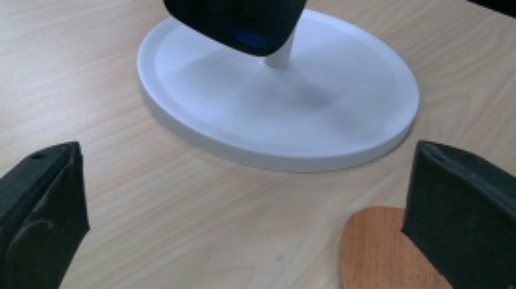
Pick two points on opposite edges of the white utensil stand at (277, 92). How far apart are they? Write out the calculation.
Real span ≈ 19.6 cm
Edges: (146, 102), (416, 83)
Span in pixels = √((416 − 146)² + (102 − 83)²) = 271 px
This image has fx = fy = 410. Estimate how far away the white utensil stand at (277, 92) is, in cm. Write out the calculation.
Depth = focal length × real span ÷ span in pixels = 410 × 19.6 ÷ 271 = 29.7 cm
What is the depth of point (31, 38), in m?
0.334
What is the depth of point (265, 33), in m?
0.227
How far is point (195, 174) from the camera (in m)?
0.235
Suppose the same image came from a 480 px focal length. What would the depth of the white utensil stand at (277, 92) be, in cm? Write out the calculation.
Depth = focal length × real span ÷ span in pixels = 480 × 19.6 ÷ 271 = 34.7 cm
